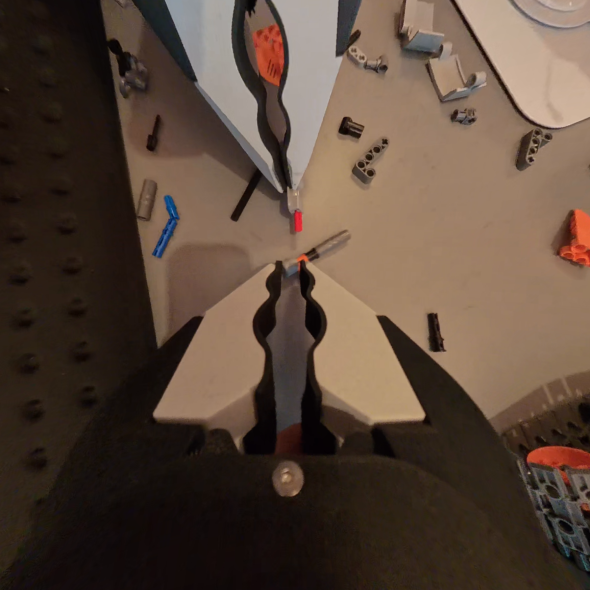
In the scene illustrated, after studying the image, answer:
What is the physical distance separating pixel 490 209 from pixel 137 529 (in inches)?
9.38

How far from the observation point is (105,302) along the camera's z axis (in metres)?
0.137

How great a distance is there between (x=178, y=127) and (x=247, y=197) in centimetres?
6.6

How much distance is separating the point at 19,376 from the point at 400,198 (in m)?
0.232

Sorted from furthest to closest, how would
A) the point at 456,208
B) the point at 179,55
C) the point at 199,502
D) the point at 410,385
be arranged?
the point at 456,208, the point at 179,55, the point at 410,385, the point at 199,502

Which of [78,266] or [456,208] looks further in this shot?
[456,208]

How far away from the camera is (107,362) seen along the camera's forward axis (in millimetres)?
132

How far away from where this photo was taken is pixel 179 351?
0.080 m

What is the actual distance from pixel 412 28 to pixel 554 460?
0.295 m

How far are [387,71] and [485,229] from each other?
0.442 feet

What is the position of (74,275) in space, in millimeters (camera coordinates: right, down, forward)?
(-111, -10, 135)

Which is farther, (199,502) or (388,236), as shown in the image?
(388,236)

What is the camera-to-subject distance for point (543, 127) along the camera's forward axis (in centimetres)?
20.5

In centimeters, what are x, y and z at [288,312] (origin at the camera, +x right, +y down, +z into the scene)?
(-0.4, 1.0, 16.5)

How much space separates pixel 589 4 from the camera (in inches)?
8.60

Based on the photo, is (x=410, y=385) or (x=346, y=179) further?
(x=346, y=179)

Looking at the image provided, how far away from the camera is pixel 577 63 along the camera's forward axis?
0.212 meters

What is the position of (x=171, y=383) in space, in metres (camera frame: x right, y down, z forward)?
(-0.032, 0.023, 0.071)

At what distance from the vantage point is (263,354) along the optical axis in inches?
3.14

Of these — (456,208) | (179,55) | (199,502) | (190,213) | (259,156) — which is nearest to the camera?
(199,502)

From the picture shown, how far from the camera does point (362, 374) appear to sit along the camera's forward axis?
74 mm

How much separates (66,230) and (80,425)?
96 mm

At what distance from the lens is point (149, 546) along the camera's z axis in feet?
0.138
